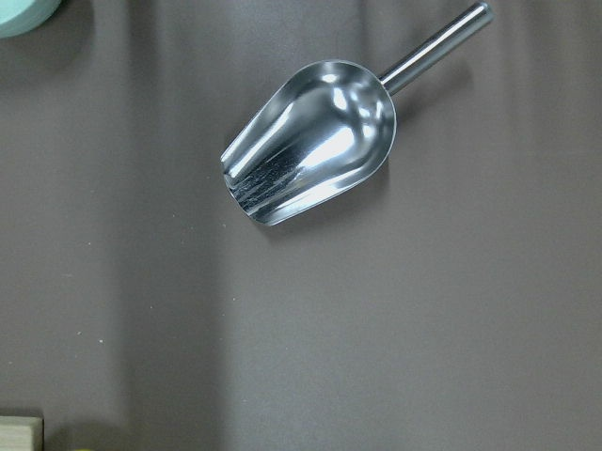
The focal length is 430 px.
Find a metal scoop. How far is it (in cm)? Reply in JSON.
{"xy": [310, 141], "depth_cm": 34.9}
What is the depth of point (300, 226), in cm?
37.1
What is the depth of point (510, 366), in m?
0.37
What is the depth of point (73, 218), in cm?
36.9
